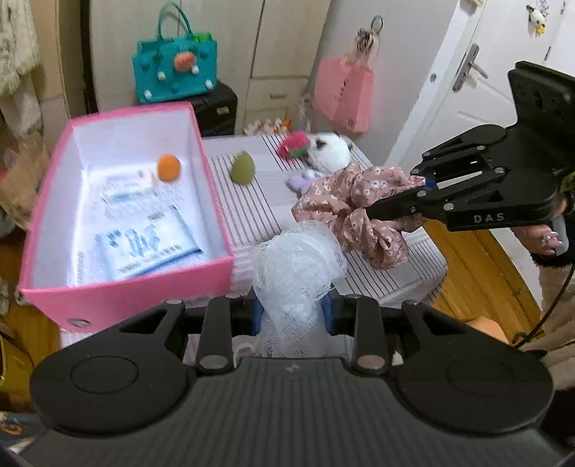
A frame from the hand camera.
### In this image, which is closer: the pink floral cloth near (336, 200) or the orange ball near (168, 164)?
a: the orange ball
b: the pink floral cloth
b: the pink floral cloth

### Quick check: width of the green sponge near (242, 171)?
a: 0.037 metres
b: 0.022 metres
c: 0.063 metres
a: 0.037 metres

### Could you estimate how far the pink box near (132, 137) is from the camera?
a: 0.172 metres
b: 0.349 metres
b: 0.349 metres

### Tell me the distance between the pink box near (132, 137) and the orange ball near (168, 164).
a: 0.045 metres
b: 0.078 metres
b: 0.078 metres

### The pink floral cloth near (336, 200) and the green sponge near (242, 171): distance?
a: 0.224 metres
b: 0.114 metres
a: 0.224 metres

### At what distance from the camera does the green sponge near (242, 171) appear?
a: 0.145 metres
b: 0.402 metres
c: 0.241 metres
b: 0.402 metres

